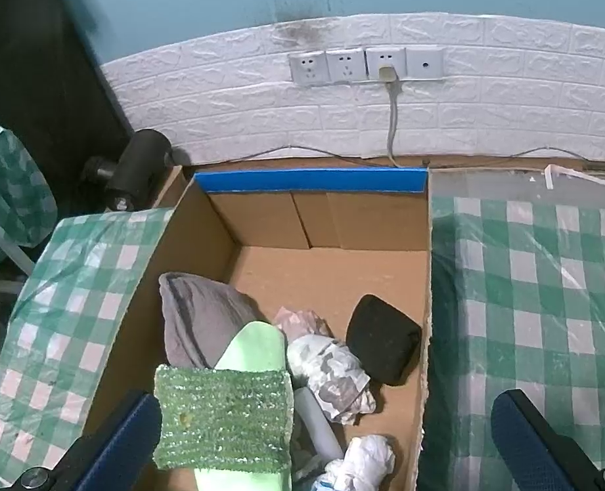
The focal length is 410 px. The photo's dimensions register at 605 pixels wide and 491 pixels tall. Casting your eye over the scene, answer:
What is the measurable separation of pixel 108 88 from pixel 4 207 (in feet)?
1.781

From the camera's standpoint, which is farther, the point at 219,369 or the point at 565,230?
the point at 565,230

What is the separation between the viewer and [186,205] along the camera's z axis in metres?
0.370

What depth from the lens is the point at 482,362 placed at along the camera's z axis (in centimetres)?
29.8

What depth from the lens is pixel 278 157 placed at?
106.7 cm

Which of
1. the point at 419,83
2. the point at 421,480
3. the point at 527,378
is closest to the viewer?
the point at 421,480

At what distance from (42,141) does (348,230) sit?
738mm

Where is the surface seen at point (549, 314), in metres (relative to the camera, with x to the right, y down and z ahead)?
(0.231, 0.062, 0.323)

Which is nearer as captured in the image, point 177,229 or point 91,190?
point 177,229

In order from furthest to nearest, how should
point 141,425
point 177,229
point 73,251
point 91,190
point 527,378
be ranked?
point 91,190, point 73,251, point 177,229, point 527,378, point 141,425

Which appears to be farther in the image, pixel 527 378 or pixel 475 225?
pixel 475 225

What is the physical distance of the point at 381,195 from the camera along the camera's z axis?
13.37 inches

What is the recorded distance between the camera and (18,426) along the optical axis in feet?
1.183

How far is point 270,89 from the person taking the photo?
0.902 m

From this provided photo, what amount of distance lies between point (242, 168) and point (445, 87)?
580 mm

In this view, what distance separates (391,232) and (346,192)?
2.56 inches

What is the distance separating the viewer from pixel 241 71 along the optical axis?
2.857 feet

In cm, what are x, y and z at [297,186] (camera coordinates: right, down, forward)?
(-0.5, -5.3, 35.8)

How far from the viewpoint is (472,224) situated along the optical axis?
382mm

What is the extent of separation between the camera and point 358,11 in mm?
714

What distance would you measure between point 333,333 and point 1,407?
0.431 meters

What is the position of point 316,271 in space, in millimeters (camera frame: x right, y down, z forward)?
(15, 26, 410)

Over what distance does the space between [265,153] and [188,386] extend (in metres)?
0.875
